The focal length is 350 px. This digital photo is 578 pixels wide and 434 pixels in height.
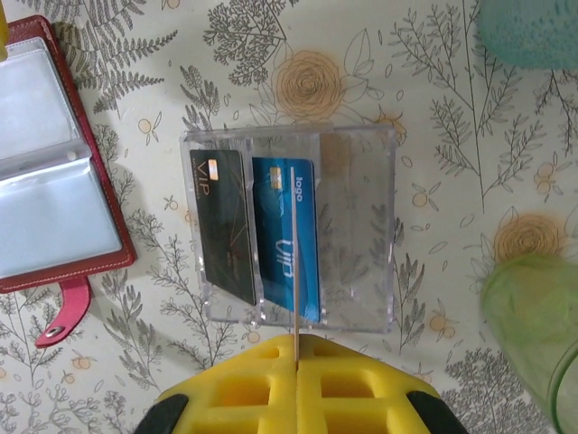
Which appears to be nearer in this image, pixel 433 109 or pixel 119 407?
pixel 433 109

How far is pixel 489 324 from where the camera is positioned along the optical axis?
216 millimetres

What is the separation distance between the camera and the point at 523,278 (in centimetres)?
20.1

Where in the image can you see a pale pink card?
(293,252)

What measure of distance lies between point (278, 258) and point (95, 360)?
0.587 feet

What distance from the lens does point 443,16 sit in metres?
0.196

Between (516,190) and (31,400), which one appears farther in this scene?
(31,400)

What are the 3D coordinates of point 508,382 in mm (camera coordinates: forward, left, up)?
(253, -158, -121)

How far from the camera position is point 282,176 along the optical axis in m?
0.179

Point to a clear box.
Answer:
(361, 226)

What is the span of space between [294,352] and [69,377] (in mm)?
274

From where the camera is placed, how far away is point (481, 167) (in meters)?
0.216

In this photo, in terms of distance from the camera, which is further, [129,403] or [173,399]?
[129,403]

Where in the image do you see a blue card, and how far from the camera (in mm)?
(282, 235), 189 mm

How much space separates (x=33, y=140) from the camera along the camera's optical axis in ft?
0.709

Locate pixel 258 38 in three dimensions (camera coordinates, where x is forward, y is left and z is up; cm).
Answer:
(20.4, 1.9, 10.3)

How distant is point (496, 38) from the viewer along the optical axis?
176 millimetres

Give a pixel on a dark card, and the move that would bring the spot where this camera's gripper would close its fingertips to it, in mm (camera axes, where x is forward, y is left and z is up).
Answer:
(225, 226), offset (105, 38, 30)

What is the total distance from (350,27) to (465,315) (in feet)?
0.655

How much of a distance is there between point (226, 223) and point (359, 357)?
0.135 m

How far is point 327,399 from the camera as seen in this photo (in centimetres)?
6.1
